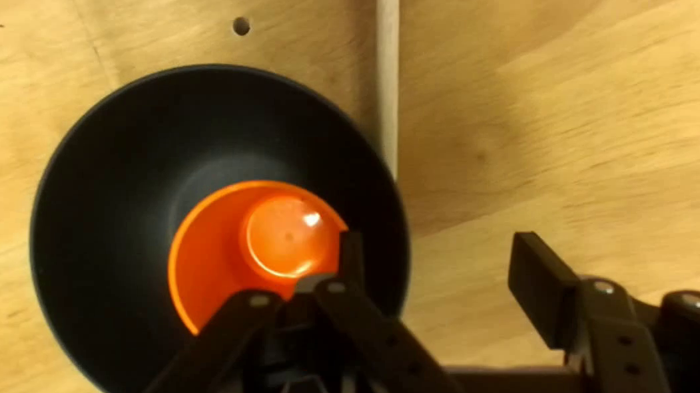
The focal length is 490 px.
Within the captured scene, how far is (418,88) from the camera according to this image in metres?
0.27

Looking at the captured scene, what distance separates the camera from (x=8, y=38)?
272 mm

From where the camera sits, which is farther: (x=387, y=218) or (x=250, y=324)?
(x=387, y=218)

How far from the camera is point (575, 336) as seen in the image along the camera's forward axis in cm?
10.9

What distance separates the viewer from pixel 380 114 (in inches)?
10.34

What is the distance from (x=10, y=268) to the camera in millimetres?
288

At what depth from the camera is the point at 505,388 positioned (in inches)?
3.53

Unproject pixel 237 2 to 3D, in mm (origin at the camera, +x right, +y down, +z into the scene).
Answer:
(-61, -105, 267)

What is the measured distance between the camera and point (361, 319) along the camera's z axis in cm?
10.3

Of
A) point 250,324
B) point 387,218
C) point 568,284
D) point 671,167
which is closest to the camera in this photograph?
point 250,324

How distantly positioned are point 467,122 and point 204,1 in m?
0.16

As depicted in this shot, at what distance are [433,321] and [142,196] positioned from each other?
0.581 feet

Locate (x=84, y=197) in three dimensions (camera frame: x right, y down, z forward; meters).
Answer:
(-0.121, 0.001, 0.222)

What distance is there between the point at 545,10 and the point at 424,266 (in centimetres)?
15.6

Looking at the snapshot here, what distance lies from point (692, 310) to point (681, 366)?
0.01m

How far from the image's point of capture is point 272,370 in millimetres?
113

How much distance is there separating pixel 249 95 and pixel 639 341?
0.18m

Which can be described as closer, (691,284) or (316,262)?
(316,262)

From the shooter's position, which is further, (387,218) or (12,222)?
(12,222)

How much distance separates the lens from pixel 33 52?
0.27 meters

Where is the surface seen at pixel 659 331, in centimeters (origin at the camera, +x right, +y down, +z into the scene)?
(7.4, 3.2, 11.5)

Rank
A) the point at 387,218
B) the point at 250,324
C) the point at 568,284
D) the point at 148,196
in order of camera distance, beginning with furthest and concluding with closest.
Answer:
the point at 148,196, the point at 387,218, the point at 568,284, the point at 250,324

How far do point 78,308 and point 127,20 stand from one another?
155mm
